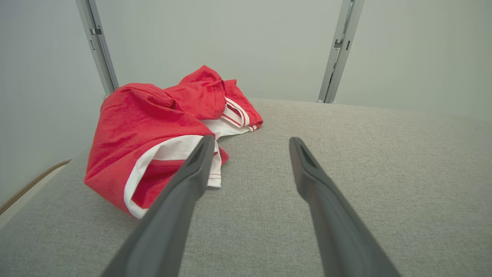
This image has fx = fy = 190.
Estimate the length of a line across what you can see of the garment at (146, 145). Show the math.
Real size ~ 27.7 cm
Edge pixels: (87, 169), (252, 105)
Size in pixels = sqrt((252 - 87)**2 + (169 - 105)**2) = 177 px
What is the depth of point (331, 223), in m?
0.062
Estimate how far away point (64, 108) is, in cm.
60.7
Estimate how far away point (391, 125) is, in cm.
41.1
